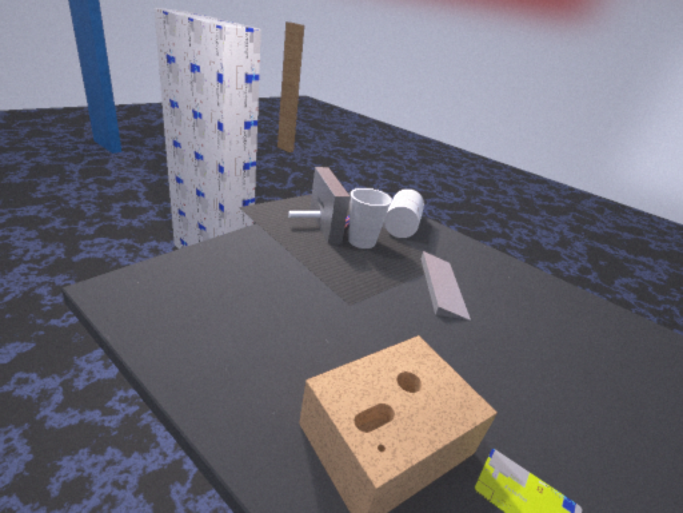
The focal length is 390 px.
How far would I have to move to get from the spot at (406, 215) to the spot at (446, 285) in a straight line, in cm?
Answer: 16.6
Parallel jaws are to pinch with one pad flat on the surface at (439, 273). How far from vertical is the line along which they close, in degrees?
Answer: 17
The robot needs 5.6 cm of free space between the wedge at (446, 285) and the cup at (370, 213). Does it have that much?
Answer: yes
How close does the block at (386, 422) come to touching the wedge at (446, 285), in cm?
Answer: 13.4
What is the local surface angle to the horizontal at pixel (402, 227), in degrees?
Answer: 90
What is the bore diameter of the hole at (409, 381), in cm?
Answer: 2.5
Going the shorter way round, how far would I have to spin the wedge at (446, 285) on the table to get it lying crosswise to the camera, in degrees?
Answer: 88
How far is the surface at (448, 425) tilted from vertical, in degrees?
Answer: 90
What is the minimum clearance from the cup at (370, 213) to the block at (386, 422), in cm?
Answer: 27.4
